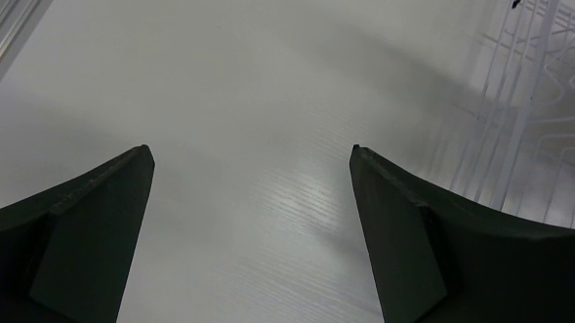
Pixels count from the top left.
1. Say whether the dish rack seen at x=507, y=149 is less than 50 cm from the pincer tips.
yep
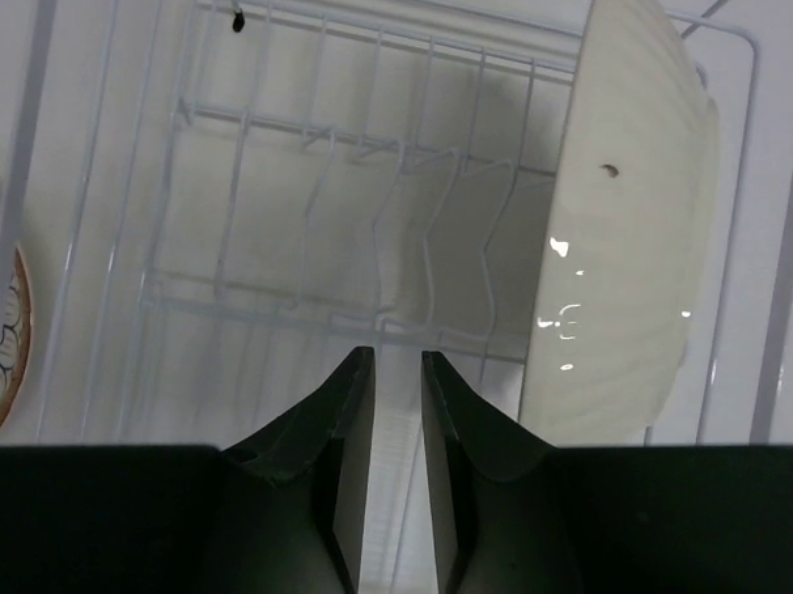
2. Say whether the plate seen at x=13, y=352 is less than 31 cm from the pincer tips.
yep
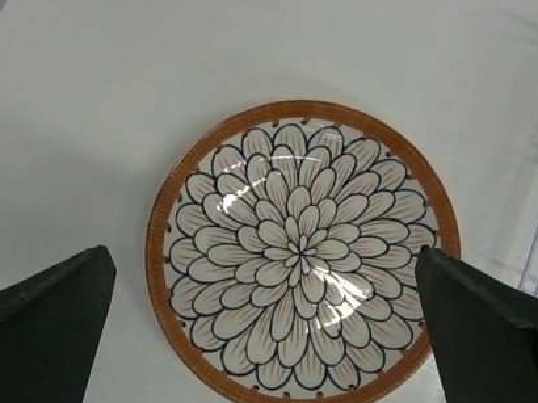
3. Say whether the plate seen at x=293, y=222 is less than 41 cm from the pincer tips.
yep
